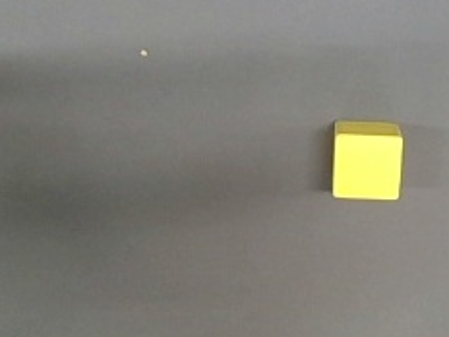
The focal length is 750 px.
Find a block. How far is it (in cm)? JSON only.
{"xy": [368, 161], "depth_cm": 54.8}
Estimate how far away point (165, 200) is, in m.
0.605
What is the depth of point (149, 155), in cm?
59.8
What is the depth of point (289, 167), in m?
0.599
